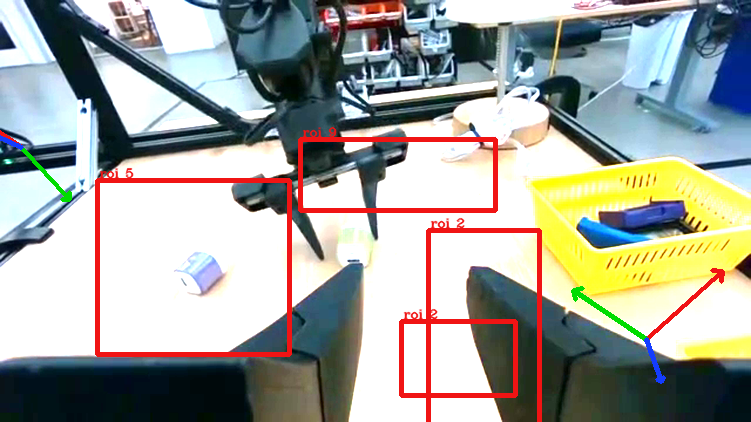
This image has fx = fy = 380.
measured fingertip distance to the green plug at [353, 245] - 10 inches.
